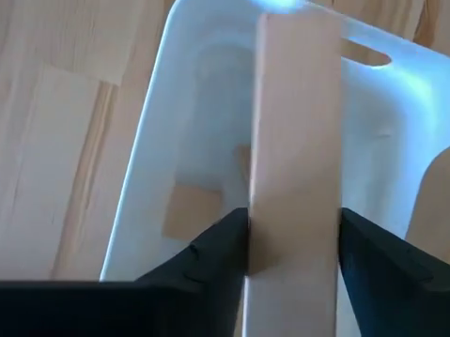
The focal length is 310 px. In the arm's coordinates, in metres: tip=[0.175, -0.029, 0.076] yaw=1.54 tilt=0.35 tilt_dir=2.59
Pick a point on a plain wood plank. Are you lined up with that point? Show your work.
Plain wood plank: pixel (296, 157)
Where the gripper would land: (296, 223)
Offset right in the image: about -0.004 m
Offset up in the image: about 0.024 m
Image right, in the arm's axes = (cos(yaw), sin(yaw)) = (cos(1.54), sin(1.54)) = (0.031, 1.000)
Image up, in the arm's axes = (-sin(yaw), cos(yaw)) = (-1.000, 0.031)
Move = offset right * image right + offset up * image up = -0.004 * (0.031, 1.000) + 0.024 * (-1.000, 0.031) = (-0.024, -0.003) m
New position = tip + move = (0.175, -0.029) + (-0.024, -0.003) = (0.151, -0.032) m
Distance to move = sqrt((-0.024)^2 + (-0.003)^2) = 0.024 m
Lined up (within 0.02 m)? 0.024 >= 0.02, so no
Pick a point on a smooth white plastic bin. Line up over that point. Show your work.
Smooth white plastic bin: pixel (412, 103)
Where the gripper would land: (296, 223)
Offset right in the image: about 0.081 m
Offset up in the image: about 0.054 m
Image right, in the arm's axes = (cos(yaw), sin(yaw)) = (cos(1.54), sin(1.54)) = (0.031, 1.000)
Image up, in the arm's axes = (-sin(yaw), cos(yaw)) = (-1.000, 0.031)
Move = offset right * image right + offset up * image up = 0.081 * (0.031, 1.000) + 0.054 * (-1.000, 0.031) = (-0.051, 0.083) m
New position = tip + move = (0.175, -0.029) + (-0.051, 0.083) = (0.124, 0.054) m
Distance to move = sqrt((-0.051)^2 + 0.083^2) = 0.097 m
Lined up before moving (within 0.02 m)? 0.097 >= 0.02, so no
